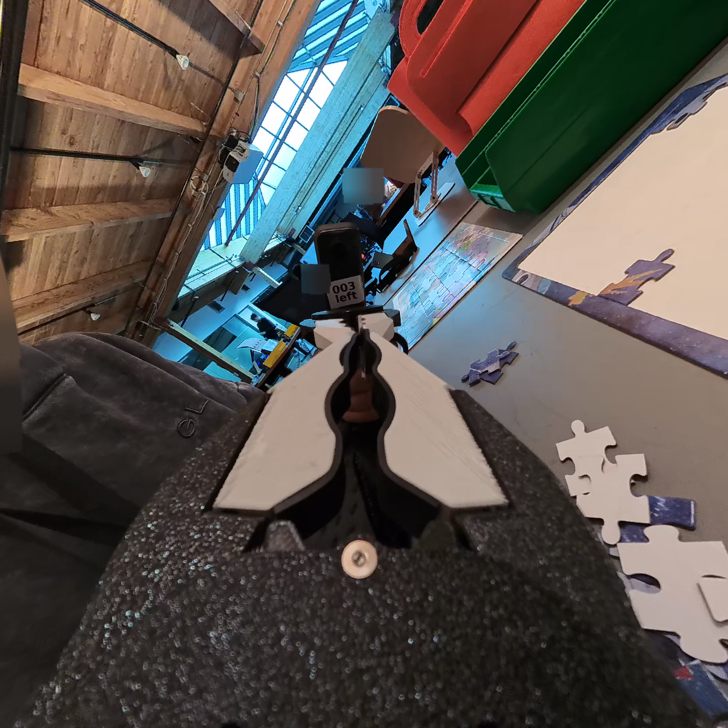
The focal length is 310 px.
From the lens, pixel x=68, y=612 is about 21 cm away.
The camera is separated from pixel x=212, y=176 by 466 cm.
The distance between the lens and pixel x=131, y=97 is 314 cm.
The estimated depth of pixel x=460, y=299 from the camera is 41 cm.
